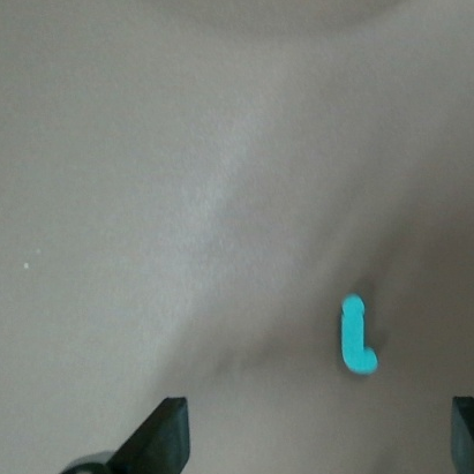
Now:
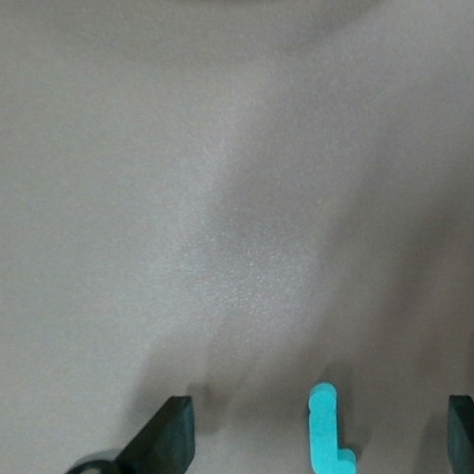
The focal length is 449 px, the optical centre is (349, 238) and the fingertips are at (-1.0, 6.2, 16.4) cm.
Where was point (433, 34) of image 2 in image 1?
[449, 23]
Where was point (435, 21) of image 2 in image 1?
[451, 13]
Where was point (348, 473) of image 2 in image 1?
[372, 364]
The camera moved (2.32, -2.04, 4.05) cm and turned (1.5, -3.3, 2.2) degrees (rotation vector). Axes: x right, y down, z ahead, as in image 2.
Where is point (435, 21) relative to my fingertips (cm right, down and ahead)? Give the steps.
In image 1: (451, 13)
Lens distortion: small
Corrected for the turn = (451, 13) rotated by (-1.5, 3.3, -2.2) degrees = (469, 20)
Parallax in x = 469 - 435 = 34 px
Pixels from centre = 469 - 349 = 120 px
Depth = (focal length × move right - pixels from centre × move ahead) / parallax = (449 × 2.32 - 120 × 4.05) / 34 = (1041.68 - 486) / 34 = 555.68 / 34 = 16.3 cm
Right of the camera = (x - centre x) × depth / focal length = (435 - 349) × 16.3 / 449 = 3.1 cm
Down from the camera = (y - centre y) × depth / focal length = (21 - 238) × 16.3 / 449 = -7.9 cm
Offset = (right, down, depth) - fingertips = (3.1, -7.9, 16.3) - (-1.0, 6.2, 16.4) = (4.1, -14.1, -0.1) cm
Between the fingers? no
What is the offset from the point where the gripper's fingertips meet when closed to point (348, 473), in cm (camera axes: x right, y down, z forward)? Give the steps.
In image 1: (372, 364)
Lens distortion: small
Corrected for the turn = (372, 364) rotated by (-1.5, 3.3, -2.2) degrees = (403, 376)
Parallax in y = 376 - 473 = -97 px
Pixels from centre = 376 - 238 = 138 px
Depth = (focal length × move down - pixels from centre × move ahead) / parallax = (449 × (-2.04) - 138 × 4.05) / (-97) = (-915.96 - 558.9) / (-97) = -1474.86 / (-97) = 15.2 cm
Right of the camera = (x - centre x) × depth / focal length = (348 - 349) × 15.2 / 449 = 0.0 cm
Down from the camera = (y - centre y) × depth / focal length = (473 - 238) × 15.2 / 449 = 8.0 cm
Offset = (right, down, depth) - fingertips = (0.0, 8.0, 15.2) - (-1.0, 6.2, 16.4) = (1.0, 1.8, -1.2) cm
Between the fingers? maybe
